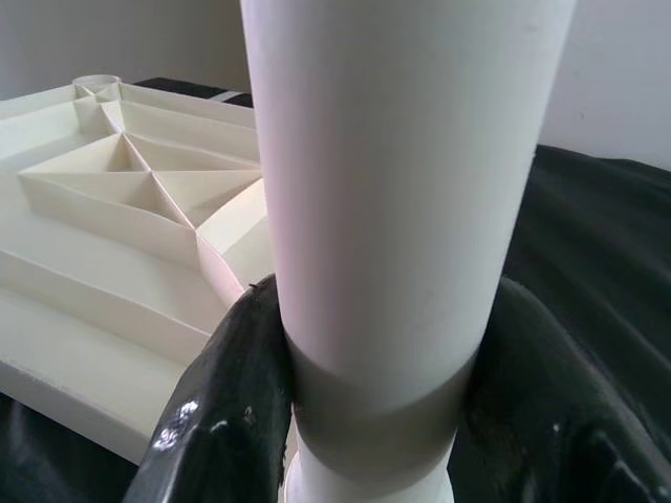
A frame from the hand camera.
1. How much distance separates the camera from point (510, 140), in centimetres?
About 5.1 cm
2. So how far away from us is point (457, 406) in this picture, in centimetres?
About 7.3 cm
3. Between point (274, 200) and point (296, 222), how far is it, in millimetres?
About 5 mm
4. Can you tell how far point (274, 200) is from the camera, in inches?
About 2.4 in
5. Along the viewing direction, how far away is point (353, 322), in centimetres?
About 5.8 cm
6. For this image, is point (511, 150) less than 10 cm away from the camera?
Yes
